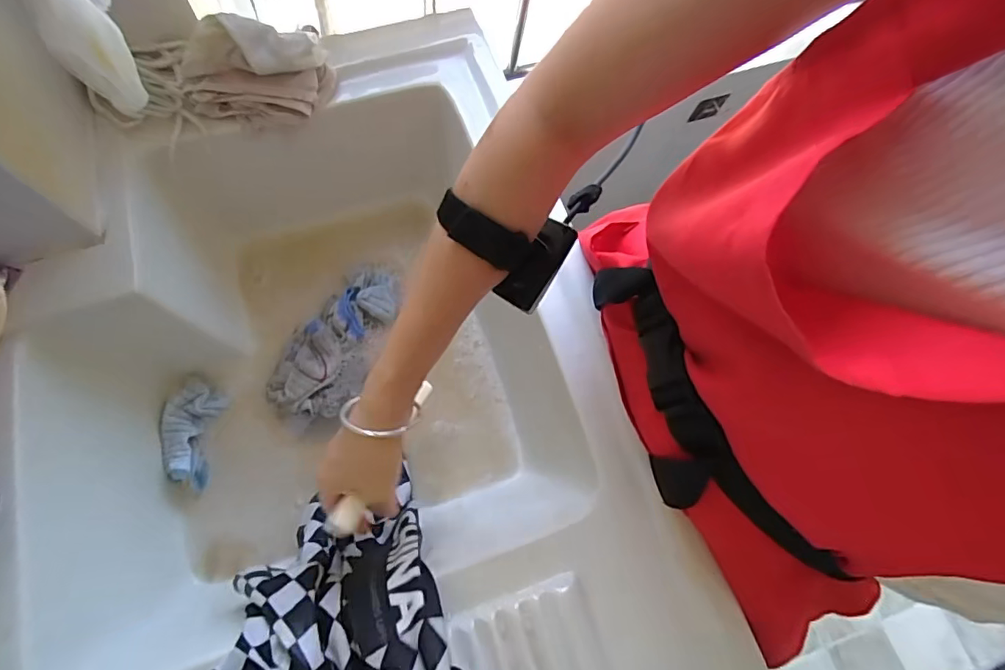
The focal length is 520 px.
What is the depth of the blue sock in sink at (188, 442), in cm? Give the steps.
Edges: (203, 377), (176, 485)
Real span ≈ 11.9 cm
Apparent span = √((203 - 176)² + (485 - 377)²) = 111 px
Depth = focal length × real span / apparent span = 520 × 11.9 / 111 = 55.7 cm
